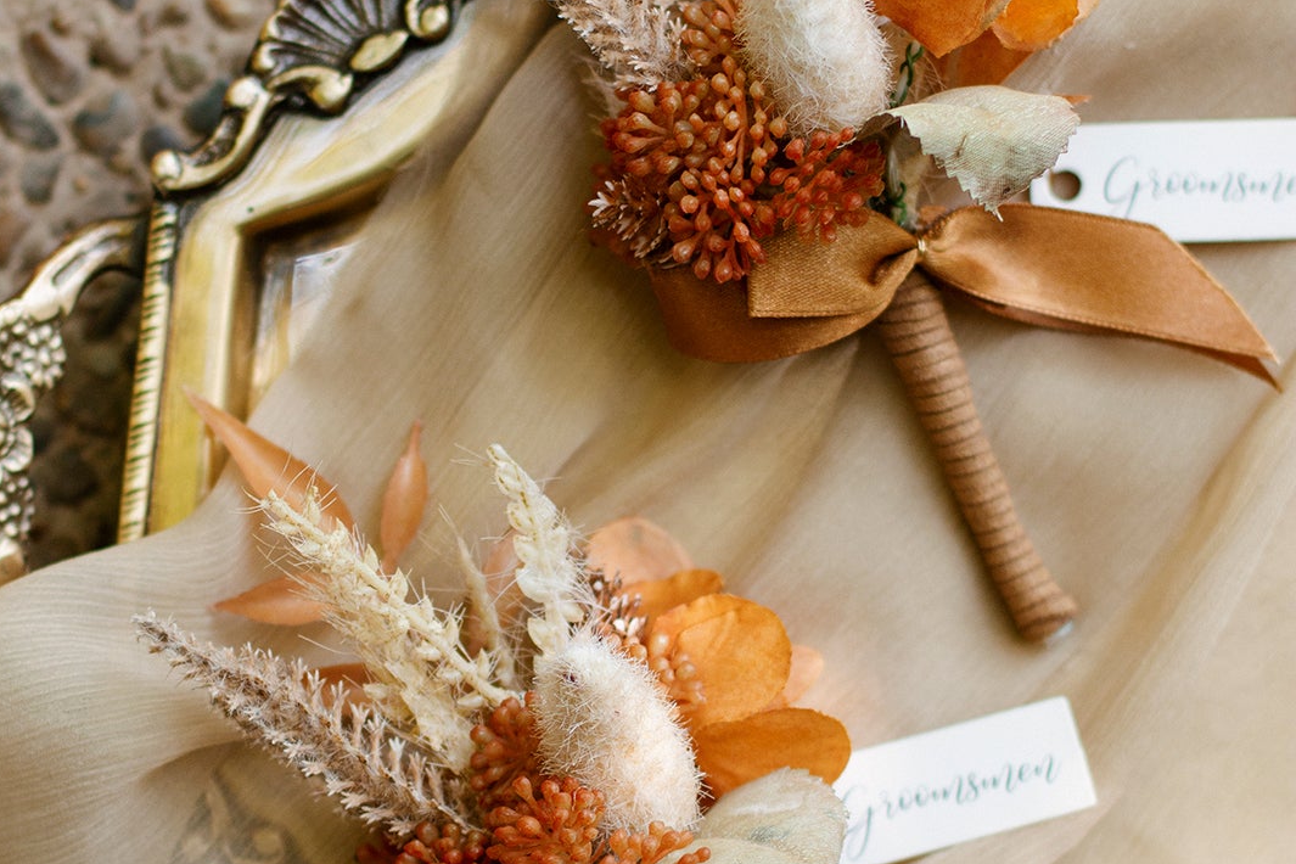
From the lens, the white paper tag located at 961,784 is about 0.313 meters away.
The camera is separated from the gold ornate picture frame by 0.318 meters.
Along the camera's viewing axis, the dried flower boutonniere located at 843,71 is 0.281 meters out.
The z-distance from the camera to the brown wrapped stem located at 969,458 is 0.313 meters.
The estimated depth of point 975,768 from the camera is 0.314 meters.
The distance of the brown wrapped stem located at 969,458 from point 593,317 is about 0.057 meters.
